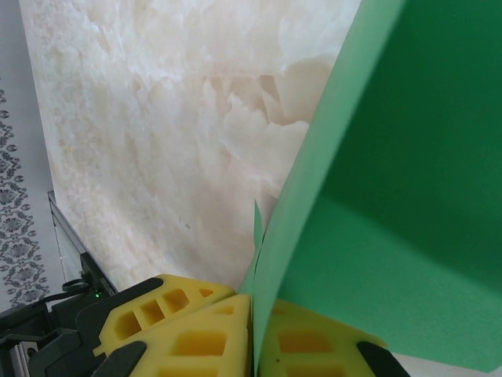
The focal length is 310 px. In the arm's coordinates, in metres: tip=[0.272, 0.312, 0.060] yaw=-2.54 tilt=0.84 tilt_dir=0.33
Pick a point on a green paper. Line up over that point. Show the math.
Green paper: at (382, 241)
Spot straight below the gripper: (325, 266)
Offset right in the image ≈ 0.019 m
Offset up in the image ≈ 0.015 m
Image right, in the arm's axes = (cos(yaw), sin(yaw)) = (cos(-2.54), sin(-2.54)) = (-0.824, -0.566)
Image up, in the arm's axes = (-sin(yaw), cos(yaw)) = (0.566, -0.824)
Move = offset right * image right + offset up * image up = 0.019 * (-0.824, -0.566) + 0.015 * (0.566, -0.824) = (-0.007, -0.023) m
Target = tip + move = (0.272, 0.312) + (-0.007, -0.023) = (0.265, 0.289) m
Length of the move = sqrt((-0.007)^2 + (-0.023)^2) = 0.024 m
Already lined up (within 0.02 m)? 0.024 >= 0.02, so no
